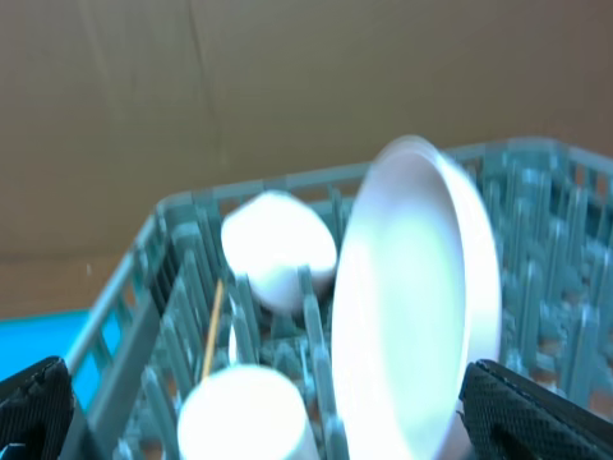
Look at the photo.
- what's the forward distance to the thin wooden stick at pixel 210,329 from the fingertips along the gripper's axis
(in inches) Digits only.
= 10.7
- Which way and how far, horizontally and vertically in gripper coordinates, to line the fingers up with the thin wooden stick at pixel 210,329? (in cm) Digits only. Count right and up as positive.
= (-6.0, -19.9)
